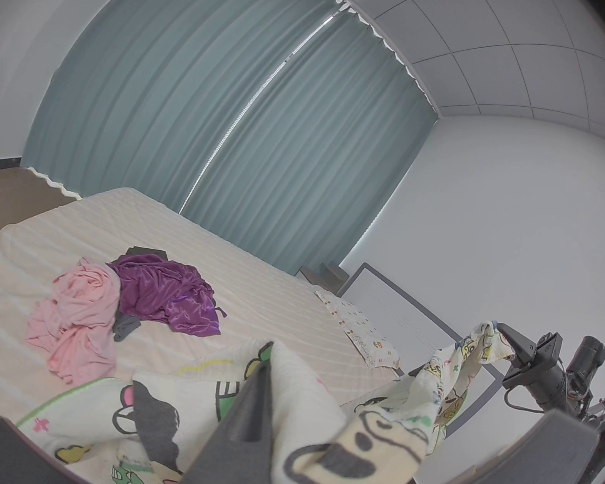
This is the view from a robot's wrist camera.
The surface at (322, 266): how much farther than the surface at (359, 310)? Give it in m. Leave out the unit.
0.53
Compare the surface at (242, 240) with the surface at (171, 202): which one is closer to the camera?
surface at (171, 202)
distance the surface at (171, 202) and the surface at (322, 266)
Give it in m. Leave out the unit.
1.58
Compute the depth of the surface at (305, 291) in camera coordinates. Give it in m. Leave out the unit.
1.47
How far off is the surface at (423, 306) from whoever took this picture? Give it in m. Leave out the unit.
1.30
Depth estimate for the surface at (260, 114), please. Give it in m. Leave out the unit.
1.40
